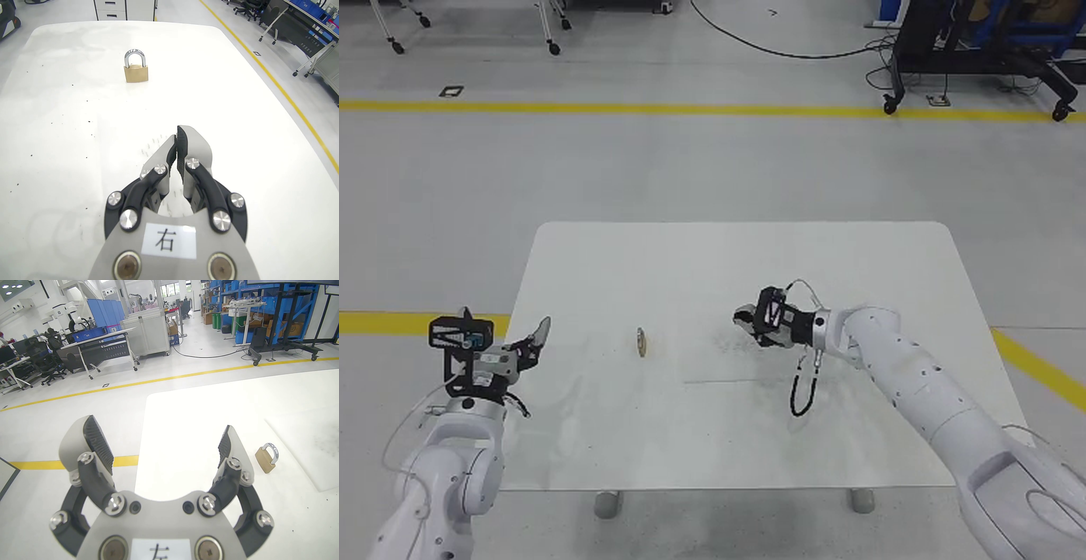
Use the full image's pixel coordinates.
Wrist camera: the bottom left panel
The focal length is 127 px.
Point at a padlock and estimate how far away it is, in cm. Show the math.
Pixel: (266, 459)
Opposite edges: (261, 447), (274, 467)
Apparent size = √((274 − 261)² + (467 − 447)²) = 24 px
Real size ≈ 4.3 cm
Distance = focal length × real size ÷ apparent size = 127 × 4.3 ÷ 24 = 22.8 cm
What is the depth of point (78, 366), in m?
3.519
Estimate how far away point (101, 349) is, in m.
2.834
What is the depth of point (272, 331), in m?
2.060
